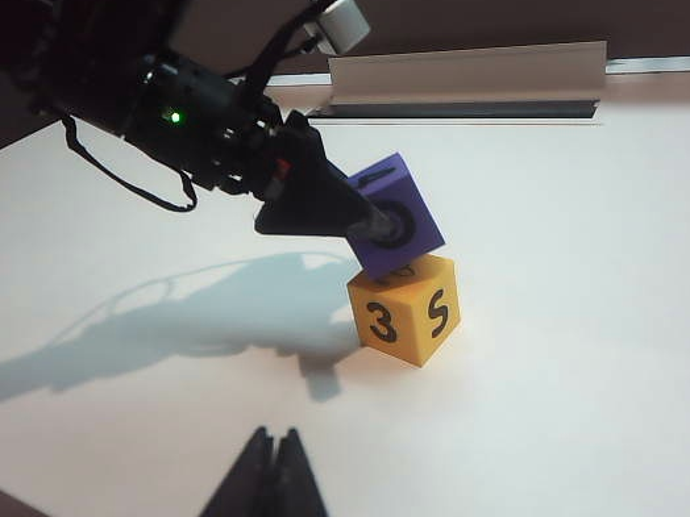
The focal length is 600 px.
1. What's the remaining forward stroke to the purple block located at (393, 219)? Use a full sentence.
The forward offset of the purple block located at (393, 219) from the gripper's fingertips along the gripper's pointing direction is 235 millimetres.
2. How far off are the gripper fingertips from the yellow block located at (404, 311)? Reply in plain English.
Straight-line range from the fingertips to the yellow block located at (404, 311): 266 millimetres.
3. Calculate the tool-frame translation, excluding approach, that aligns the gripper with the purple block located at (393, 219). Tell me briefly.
You'd move 38 millimetres to the right and 99 millimetres down.
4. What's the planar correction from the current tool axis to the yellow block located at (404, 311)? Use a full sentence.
Move the gripper 47 millimetres to the right and 151 millimetres down.
